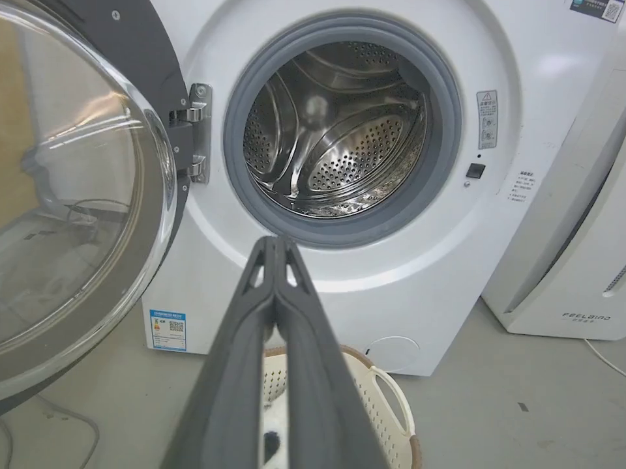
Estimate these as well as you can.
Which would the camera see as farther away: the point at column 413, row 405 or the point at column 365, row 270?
the point at column 413, row 405
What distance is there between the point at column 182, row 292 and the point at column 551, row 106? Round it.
about 25 in
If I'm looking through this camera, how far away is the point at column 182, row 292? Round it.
about 22 in
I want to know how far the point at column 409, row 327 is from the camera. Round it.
about 25 in
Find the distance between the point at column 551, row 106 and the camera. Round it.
about 17 in
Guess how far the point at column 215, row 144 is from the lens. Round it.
about 18 in
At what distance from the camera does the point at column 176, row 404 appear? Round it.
about 23 in
